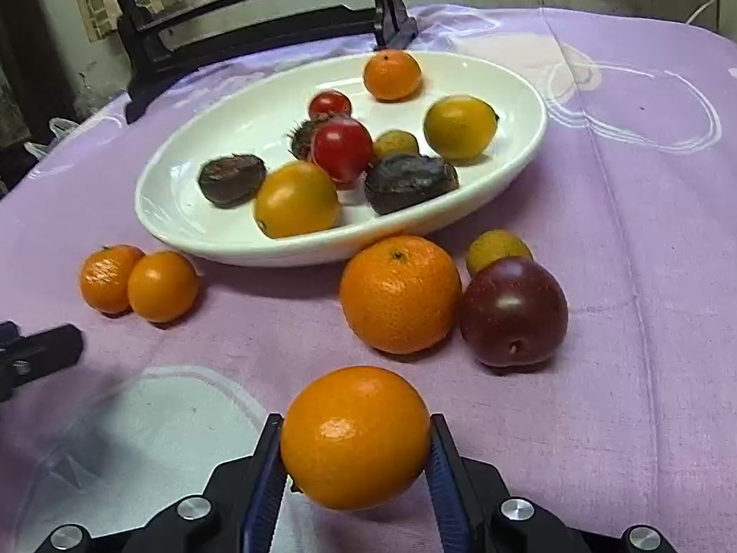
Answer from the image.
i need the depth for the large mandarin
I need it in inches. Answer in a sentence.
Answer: The depth is 5.9 inches.
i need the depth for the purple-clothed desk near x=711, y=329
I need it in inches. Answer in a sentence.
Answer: The depth is 5.3 inches.
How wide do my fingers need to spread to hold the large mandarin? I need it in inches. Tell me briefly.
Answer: 1.7 inches wide.
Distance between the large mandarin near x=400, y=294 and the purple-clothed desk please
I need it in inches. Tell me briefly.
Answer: Around 5.2 inches.
